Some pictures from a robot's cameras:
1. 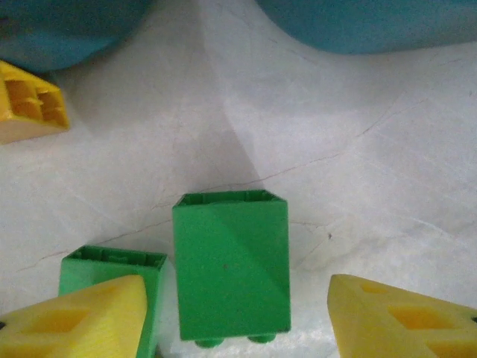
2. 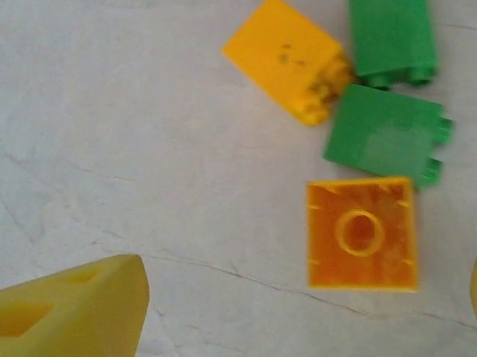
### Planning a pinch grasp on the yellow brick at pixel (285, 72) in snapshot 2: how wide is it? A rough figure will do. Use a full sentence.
To grasp the yellow brick at pixel (285, 72) in snapshot 2, the gripper must open about 0.03 metres.

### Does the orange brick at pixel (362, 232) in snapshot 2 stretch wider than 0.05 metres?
No

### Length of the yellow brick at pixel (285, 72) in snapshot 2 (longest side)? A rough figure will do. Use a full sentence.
The longest measurement of the yellow brick at pixel (285, 72) in snapshot 2 is around 0.05 metres.

